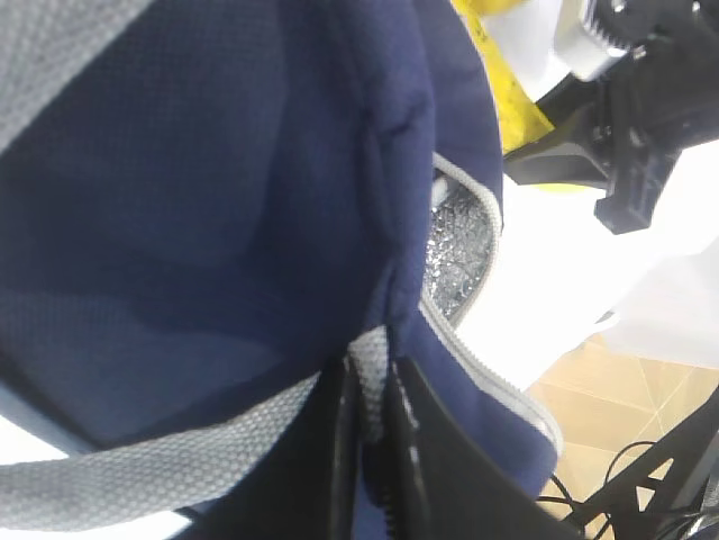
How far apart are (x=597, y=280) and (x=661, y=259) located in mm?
86

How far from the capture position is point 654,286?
132.6cm

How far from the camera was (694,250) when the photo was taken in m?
0.50

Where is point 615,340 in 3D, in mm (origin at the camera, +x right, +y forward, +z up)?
(750, 1635, -261)

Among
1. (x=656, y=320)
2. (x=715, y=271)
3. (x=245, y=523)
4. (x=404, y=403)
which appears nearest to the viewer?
(x=245, y=523)

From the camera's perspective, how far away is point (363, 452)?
0.348ft

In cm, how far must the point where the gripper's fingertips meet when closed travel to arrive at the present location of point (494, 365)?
27.3

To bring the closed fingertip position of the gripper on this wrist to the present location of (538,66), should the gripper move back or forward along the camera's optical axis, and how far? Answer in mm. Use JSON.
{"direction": "forward", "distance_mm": 277}

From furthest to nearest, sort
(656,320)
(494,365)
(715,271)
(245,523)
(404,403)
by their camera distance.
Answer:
(656,320) → (715,271) → (494,365) → (404,403) → (245,523)

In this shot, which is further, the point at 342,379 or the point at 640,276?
the point at 640,276

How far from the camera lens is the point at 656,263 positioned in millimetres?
471

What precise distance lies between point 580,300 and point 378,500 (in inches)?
13.78

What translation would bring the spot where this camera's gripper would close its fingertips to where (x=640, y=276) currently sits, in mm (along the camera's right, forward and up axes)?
(230, 340, 11)

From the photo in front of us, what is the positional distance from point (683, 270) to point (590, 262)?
96.5cm

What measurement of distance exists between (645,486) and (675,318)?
3.081 feet

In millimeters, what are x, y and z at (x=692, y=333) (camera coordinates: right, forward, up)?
(840, 1408, -207)

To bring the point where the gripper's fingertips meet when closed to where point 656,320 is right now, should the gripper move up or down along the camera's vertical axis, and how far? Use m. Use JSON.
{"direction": "down", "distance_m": 0.145}

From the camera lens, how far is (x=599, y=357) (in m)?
1.69

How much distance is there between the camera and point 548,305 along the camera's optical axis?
402 millimetres

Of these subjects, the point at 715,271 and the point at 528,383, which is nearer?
the point at 528,383

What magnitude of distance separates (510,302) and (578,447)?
146.3 centimetres

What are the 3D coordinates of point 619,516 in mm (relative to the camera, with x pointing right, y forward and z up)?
(281, 603, -287)

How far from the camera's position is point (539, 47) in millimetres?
398

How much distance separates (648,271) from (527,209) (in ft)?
0.49

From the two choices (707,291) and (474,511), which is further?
(707,291)

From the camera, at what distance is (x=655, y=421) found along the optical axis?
1841mm

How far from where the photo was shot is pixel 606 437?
67.03 inches
